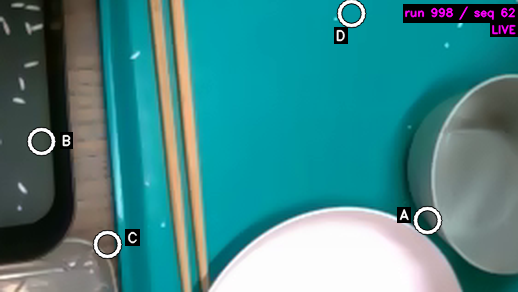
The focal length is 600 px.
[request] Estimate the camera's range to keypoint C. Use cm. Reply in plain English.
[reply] It's about 33.6 cm away.
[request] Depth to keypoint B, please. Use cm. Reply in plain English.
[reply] Estimated at 32.0 cm.
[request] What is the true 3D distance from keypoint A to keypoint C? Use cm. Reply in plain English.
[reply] Best guess: 20.1 cm.
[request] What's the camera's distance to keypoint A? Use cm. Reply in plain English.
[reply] Depth: 39.4 cm.
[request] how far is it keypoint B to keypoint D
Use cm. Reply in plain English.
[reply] Roughly 19.6 cm in a straight line.
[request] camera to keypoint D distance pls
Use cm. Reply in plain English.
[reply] Roughly 36.8 cm from the viewpoint.
